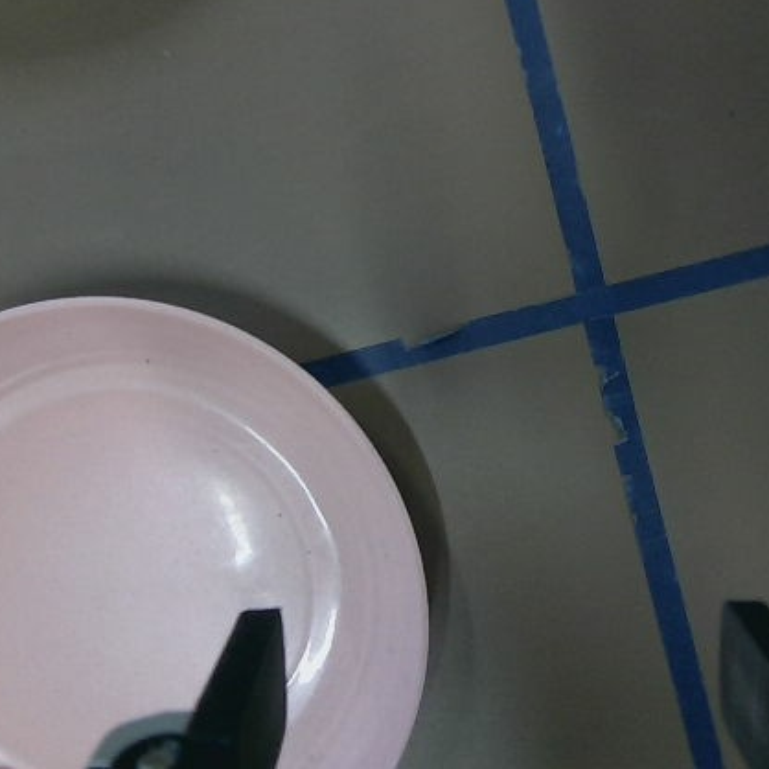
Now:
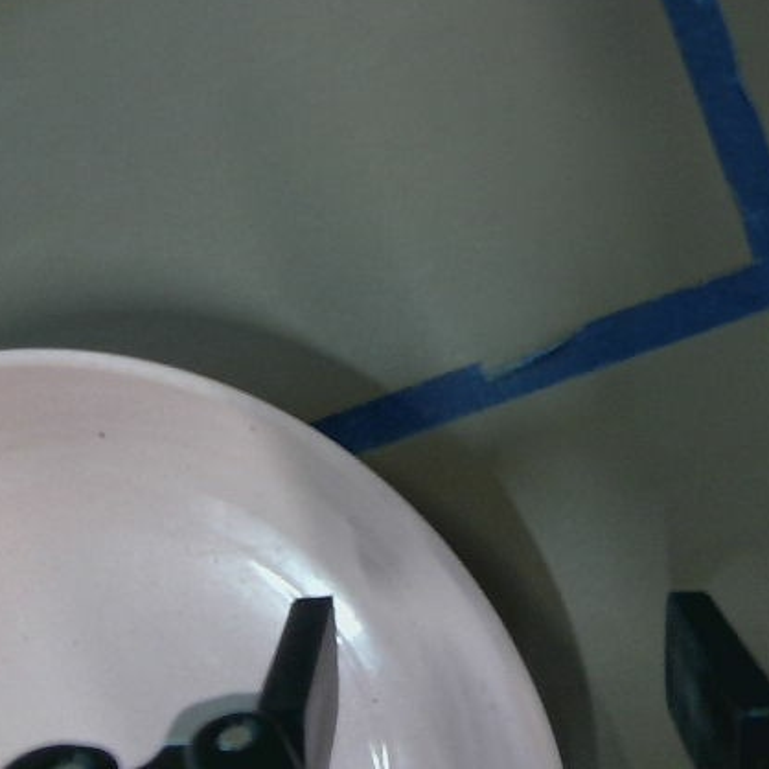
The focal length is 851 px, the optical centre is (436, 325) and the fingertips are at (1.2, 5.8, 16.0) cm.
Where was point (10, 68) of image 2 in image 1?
[112, 113]
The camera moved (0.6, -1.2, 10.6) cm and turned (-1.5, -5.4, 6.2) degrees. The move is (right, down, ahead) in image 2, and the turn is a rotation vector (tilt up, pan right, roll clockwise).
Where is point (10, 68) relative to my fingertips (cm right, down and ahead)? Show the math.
Same point in image 1: (112, 113)
Lens distortion: small
With the camera's turn undone = (112, 113) rotated by (1.5, 5.4, -6.2) degrees = (178, 128)
Disparity in x = 178 - 10 = 168 px
Pixels from centre = 178 - 436 = -258 px
Depth = (focal length * move right - pixels from centre * move ahead) / disparity = (851 * 0.6 - (-258) * 10.6) / 168 = (510.6 - (-2734.8)) / 168 = 3245.4 / 168 = 19.3 cm
Right of the camera = (x - centre x) * depth / focal length = (10 - 436) * 19.3 / 851 = -9.7 cm
Down from the camera = (y - centre y) * depth / focal length = (68 - 325) * 19.3 / 851 = -5.8 cm
From the fingertips = (right, down, depth) - fingertips = (-9.7, -5.8, 19.3) - (1.2, 5.8, 16.0) = (-10.9, -11.6, 3.3) cm
Between the fingers? no
